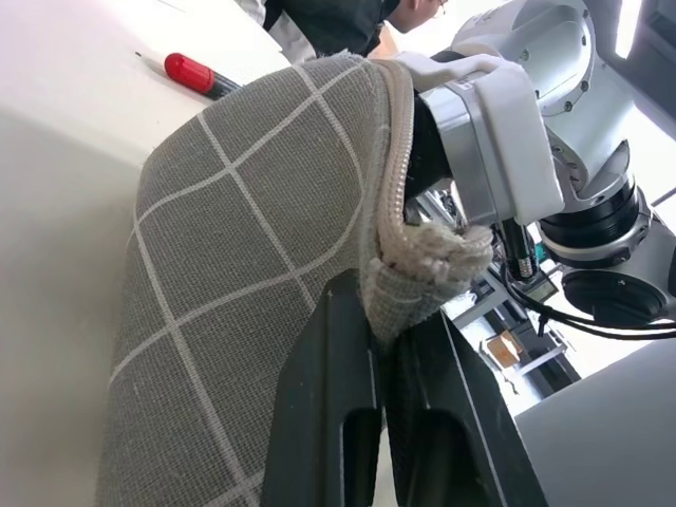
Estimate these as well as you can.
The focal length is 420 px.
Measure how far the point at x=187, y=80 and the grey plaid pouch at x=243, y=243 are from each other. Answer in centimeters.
26.9 cm

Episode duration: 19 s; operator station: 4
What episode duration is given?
The episode duration is given as 19 s.

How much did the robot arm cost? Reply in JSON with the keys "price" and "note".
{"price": null, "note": "The cost of the robot arm can't be told from the photo."}

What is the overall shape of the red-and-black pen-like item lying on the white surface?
It is a slim, rounded cylinder with a thin tip at one end.

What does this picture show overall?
Black gripper fingers hold the edge of a grey checked fabric pouch over a white surface, with a red-and-black pen-like item, a white robot arm and a person in the background.

